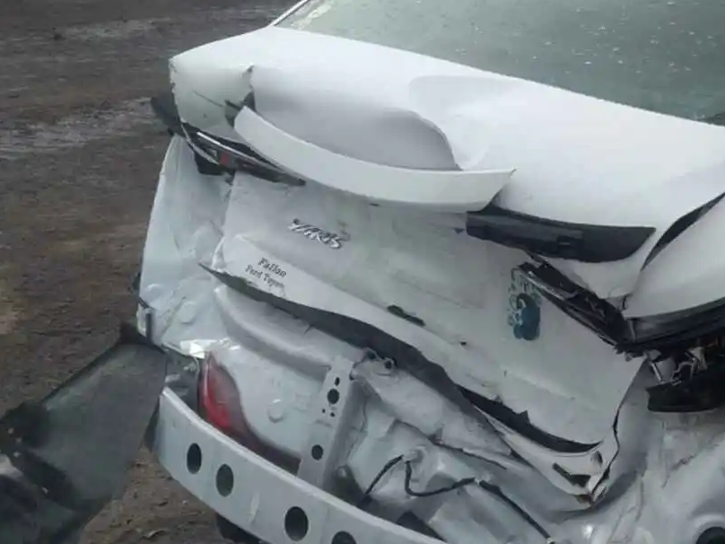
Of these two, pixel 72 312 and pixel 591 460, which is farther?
pixel 72 312

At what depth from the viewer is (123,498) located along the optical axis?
3.68 meters

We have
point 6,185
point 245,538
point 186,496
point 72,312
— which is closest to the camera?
point 245,538

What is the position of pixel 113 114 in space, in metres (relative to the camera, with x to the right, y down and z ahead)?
(-1.38, -0.88, 7.44)

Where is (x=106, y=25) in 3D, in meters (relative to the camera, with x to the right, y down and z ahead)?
(-1.86, -1.81, 9.78)

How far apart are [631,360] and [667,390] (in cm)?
8

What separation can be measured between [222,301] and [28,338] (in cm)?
201

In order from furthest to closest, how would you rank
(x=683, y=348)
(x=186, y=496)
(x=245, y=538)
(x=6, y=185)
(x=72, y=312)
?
(x=6, y=185) > (x=72, y=312) > (x=186, y=496) > (x=245, y=538) > (x=683, y=348)

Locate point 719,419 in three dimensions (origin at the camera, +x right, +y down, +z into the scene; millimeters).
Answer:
(570, 237, 1996)

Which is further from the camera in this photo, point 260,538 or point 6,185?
point 6,185

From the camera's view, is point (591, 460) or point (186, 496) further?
point (186, 496)

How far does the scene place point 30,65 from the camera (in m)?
8.49

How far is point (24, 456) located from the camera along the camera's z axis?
2.82 meters

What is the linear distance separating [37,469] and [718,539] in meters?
1.51

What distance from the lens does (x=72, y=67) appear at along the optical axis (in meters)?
8.47

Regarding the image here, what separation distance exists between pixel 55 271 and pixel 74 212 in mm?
743

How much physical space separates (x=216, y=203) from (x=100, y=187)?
344cm

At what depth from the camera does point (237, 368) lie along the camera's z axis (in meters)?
2.62

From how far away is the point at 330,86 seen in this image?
2.41 metres

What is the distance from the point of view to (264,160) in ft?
8.30

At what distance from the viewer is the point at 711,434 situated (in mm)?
1992

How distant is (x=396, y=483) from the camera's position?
234 cm

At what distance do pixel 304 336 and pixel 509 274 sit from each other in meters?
0.52
